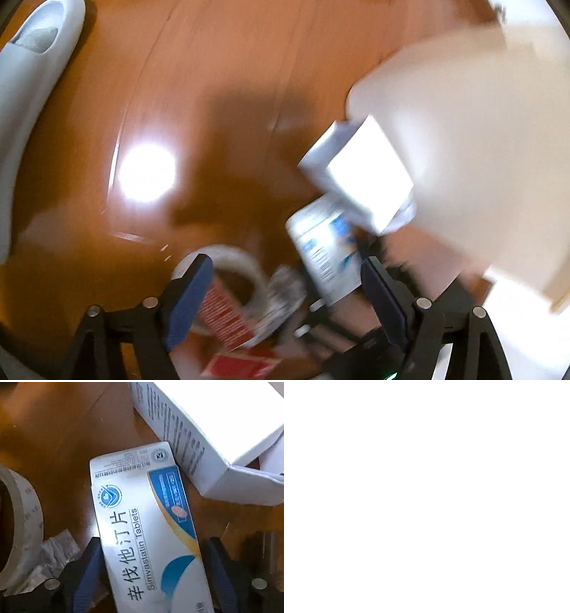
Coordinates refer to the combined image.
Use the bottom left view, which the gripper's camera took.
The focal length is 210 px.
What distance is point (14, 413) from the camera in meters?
0.17

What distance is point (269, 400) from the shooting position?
0.08 m

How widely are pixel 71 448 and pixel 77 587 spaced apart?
110 mm

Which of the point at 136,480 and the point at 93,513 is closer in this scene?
the point at 136,480

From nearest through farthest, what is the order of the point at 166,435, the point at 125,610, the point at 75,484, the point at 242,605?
the point at 242,605, the point at 125,610, the point at 166,435, the point at 75,484

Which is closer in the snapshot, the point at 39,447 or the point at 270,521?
the point at 270,521

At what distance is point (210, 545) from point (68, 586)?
0.07 metres

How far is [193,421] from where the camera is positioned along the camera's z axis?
8.2cm

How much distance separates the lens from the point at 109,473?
12.1cm

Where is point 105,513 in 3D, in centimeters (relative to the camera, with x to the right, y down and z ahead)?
(-2.0, 0.9, 11.6)

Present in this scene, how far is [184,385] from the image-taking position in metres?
0.09

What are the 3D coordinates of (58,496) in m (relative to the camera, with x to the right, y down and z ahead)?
(-0.062, 0.000, 0.148)

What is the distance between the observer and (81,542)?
14.0 centimetres

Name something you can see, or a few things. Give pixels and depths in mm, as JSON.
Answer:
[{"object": "tablet box", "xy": [154, 548], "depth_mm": 109}, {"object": "floor", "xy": [60, 403], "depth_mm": 166}]

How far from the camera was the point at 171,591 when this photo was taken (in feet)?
0.34

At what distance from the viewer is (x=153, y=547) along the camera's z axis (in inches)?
4.31

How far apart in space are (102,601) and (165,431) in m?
0.12

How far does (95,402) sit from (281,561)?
0.628ft
